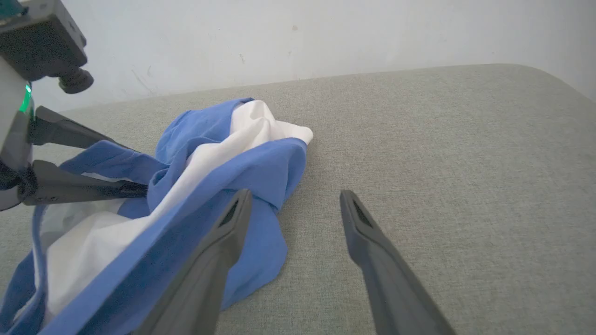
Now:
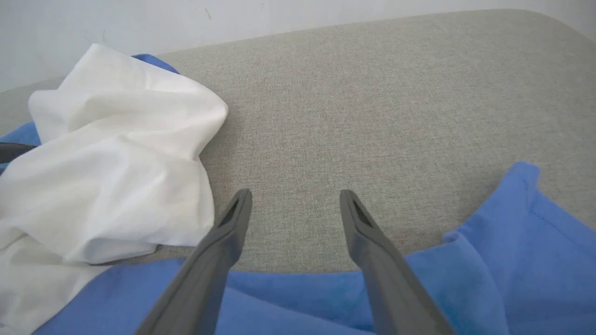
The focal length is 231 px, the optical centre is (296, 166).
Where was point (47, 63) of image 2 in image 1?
[94, 90]
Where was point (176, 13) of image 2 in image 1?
[214, 56]
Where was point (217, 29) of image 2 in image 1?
[248, 71]
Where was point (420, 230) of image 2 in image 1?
[427, 254]
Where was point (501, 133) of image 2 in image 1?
[497, 176]
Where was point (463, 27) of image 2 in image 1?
[465, 81]
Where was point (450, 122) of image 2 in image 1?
[452, 165]
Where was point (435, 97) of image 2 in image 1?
[440, 143]
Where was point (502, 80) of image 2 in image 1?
[499, 130]
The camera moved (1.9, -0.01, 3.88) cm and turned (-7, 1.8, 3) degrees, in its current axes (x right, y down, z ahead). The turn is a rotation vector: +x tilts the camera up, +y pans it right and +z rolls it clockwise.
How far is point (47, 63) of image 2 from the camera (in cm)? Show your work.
In image 1: (94, 90)
Lens distortion: too large to triangulate
Depth: about 48.5 cm
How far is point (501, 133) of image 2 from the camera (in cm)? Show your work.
In image 1: (497, 176)
Lens distortion: too large to triangulate
Depth: about 18.1 cm
